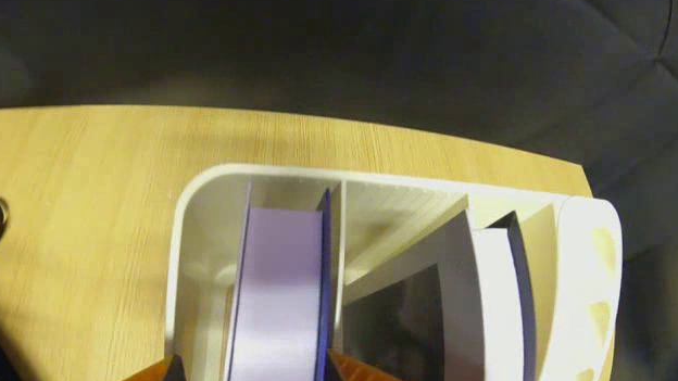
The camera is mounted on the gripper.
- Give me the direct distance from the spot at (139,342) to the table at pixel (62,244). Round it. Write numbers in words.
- fifteen centimetres
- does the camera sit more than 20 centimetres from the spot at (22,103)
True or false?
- true
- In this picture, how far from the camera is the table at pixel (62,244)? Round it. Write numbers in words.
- twenty-nine centimetres
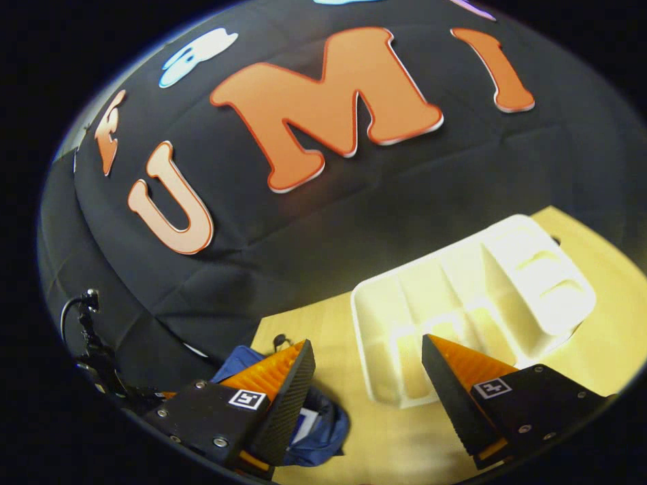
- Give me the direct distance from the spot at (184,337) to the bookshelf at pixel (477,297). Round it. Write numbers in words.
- one hundred two centimetres
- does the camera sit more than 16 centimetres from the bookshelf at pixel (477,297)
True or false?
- true
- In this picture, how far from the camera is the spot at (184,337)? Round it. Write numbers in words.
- seventy centimetres
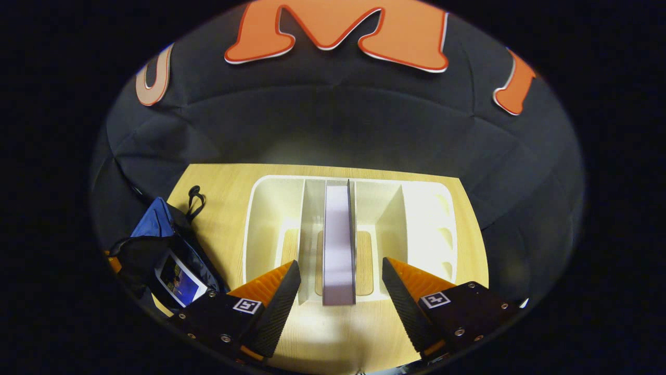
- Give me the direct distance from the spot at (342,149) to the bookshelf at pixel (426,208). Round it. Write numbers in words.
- twenty-seven centimetres
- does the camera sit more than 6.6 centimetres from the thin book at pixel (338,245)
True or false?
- true
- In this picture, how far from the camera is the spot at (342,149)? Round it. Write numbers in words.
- forty-three centimetres
